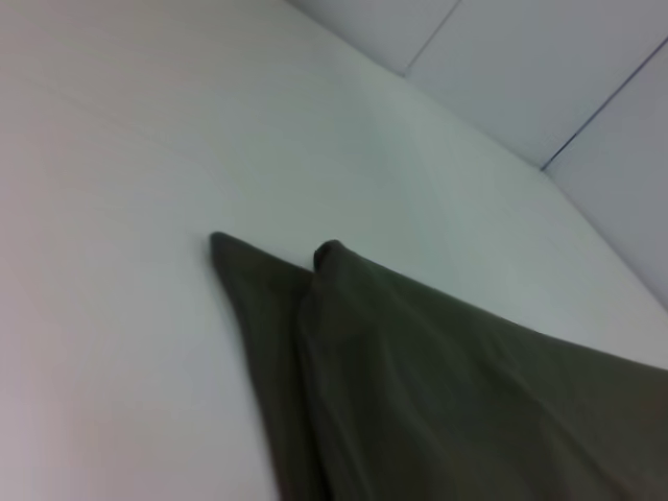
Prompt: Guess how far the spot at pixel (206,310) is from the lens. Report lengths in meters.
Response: Roughly 0.274 m.

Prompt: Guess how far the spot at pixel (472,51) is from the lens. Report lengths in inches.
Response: Roughly 40.2 in from the viewpoint.

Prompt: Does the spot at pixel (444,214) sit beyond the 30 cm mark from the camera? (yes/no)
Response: Yes

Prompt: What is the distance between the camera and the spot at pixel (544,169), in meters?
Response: I'd estimate 1.230 m.

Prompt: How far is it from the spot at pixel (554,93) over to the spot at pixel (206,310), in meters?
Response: They're about 1.009 m apart.

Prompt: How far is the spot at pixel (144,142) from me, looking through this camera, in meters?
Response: About 0.353 m.

